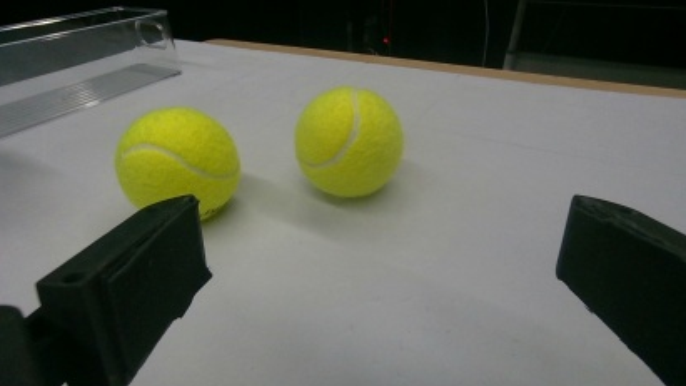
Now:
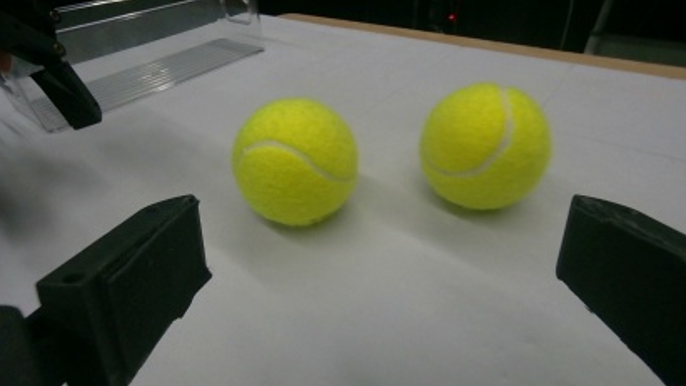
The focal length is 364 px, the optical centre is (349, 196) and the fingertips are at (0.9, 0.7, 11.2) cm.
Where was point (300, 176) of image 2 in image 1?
[174, 174]
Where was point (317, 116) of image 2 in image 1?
[190, 121]
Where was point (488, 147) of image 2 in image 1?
[340, 139]
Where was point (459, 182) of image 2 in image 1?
[323, 172]
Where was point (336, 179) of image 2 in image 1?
[210, 176]
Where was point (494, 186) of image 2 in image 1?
[350, 172]
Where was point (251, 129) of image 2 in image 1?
[128, 135]
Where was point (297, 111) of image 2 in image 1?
[171, 117]
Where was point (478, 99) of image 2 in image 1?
[332, 99]
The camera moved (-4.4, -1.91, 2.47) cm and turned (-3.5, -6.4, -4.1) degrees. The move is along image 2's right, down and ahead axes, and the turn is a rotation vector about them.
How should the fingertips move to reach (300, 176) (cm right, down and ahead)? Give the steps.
In image 1: (174, 174)
Lens distortion: small
Without the rotation = (174, 174) rotated by (3.5, 6.4, 4.1) degrees = (223, 142)
Disparity in x = 223 - 300 = -77 px
Pixels from centre = 223 - 349 = -126 px
Depth = (focal length * move right - pixels from centre * move ahead) / disparity = (364 * (-4.4) - (-126) * 2.47) / (-77) = (-1601.6 - (-311.22)) / (-77) = -1290.38 / (-77) = 16.8 cm
Right of the camera = (x - centre x) * depth / focal length = (300 - 349) * 16.8 / 364 = -2.3 cm
Down from the camera = (y - centre y) * depth / focal length = (176 - 196) * 16.8 / 364 = -0.9 cm
Offset = (right, down, depth) - fingertips = (-2.3, -0.9, 16.8) - (0.9, 0.7, 11.2) = (-3.2, -1.6, 5.6) cm
Between the fingers? no
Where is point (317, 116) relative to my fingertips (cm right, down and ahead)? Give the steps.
In image 1: (190, 121)
Lens distortion: small
Without the rotation = (190, 121) rotated by (3.5, 6.4, 4.1) degrees = (241, 91)
Disparity in x = 241 - 317 = -76 px
Pixels from centre = 241 - 349 = -108 px
Depth = (focal length * move right - pixels from centre * move ahead) / disparity = (364 * (-4.4) - (-108) * 2.47) / (-76) = (-1601.6 - (-266.76)) / (-76) = -1334.84 / (-76) = 17.6 cm
Right of the camera = (x - centre x) * depth / focal length = (317 - 349) * 17.6 / 364 = -1.5 cm
Down from the camera = (y - centre y) * depth / focal length = (116 - 196) * 17.6 / 364 = -3.9 cm
Offset = (right, down, depth) - fingertips = (-1.5, -3.9, 17.6) - (0.9, 0.7, 11.2) = (-2.4, -4.6, 6.4) cm
Between the fingers? no
